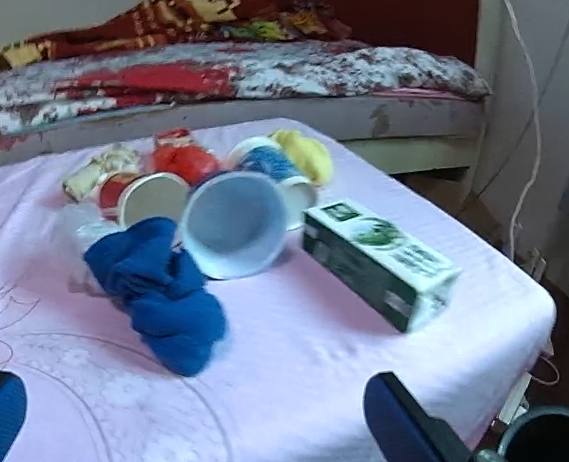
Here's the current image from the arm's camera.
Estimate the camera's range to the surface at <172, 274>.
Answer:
About 24.8 cm.
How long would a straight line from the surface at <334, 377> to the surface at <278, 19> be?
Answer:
148.9 cm
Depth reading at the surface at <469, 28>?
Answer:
102.2 cm.
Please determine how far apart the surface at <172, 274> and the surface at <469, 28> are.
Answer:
The distance is about 119.8 cm.
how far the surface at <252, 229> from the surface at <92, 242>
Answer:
~12.7 cm
